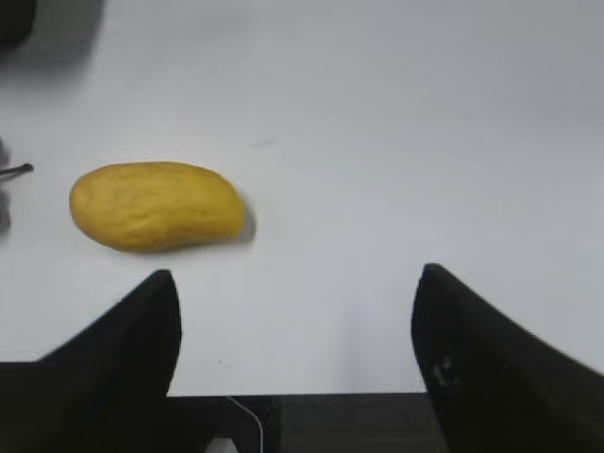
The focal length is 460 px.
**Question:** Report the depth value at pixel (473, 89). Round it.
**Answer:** The camera is 41 cm from pixel (473, 89).

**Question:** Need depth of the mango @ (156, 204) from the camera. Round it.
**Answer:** It's roughly 32 cm from the lens.

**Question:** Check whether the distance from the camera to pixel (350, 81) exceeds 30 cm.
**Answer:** yes

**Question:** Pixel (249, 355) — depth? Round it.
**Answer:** It's about 34 cm away.

